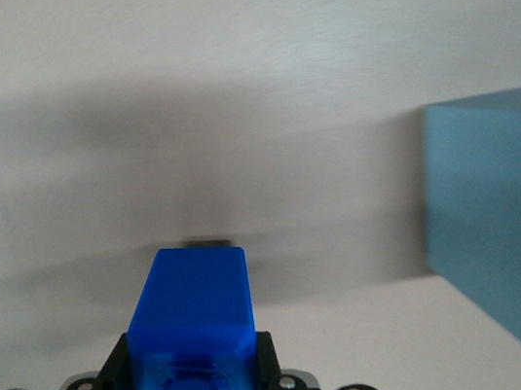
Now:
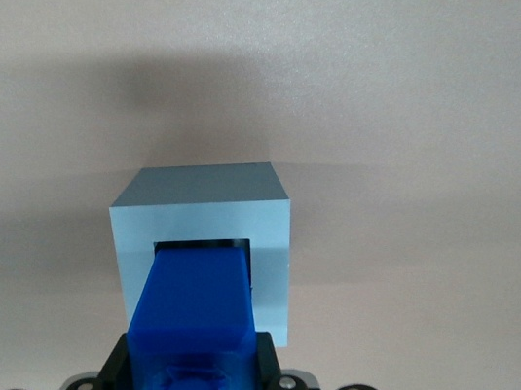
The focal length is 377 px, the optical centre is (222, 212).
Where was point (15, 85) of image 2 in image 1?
[255, 9]
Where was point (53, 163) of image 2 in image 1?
[299, 117]
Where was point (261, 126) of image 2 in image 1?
out of view
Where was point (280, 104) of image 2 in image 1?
out of view
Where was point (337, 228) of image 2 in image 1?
out of view
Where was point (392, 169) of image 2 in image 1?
out of view
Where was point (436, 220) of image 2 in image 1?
out of view
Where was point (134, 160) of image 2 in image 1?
[413, 100]
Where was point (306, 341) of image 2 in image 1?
out of view
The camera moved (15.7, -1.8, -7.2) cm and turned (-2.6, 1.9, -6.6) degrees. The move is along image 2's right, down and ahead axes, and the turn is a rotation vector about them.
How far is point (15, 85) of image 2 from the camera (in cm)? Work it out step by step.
Same point in image 1: (255, 9)
Lens distortion: small
With the camera's turn undone = (255, 9) rotated by (2.6, -1.9, 6.6) degrees = (268, -8)
Shift in x = 268 − 15 = 253 px
Pixels from centre = 268 − 222 = 46 px
Depth = (focal length × move right − pixels from centre × move ahead) ÷ shift = (377 × 15.7 − 46 × (-7.2)) ÷ 253 = (5918.9 − (-331.2)) ÷ 253 = 6250.1 ÷ 253 = 24.7 cm
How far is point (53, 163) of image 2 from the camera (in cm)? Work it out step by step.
Same point in image 1: (299, 117)
Lens distortion: small
With the camera's turn undone = (299, 117) rotated by (2.6, -1.9, 6.6) degrees = (298, 108)
Shift in x = 298 − 53 = 245 px
Pixels from centre = 298 − 222 = 76 px
Depth = (focal length × move right − pixels from centre × move ahead) ÷ shift = (377 × 15.7 − 76 × (-7.2)) ÷ 245 = (5918.9 − (-547.2)) ÷ 245 = 6466.1 ÷ 245 = 26.4 cm
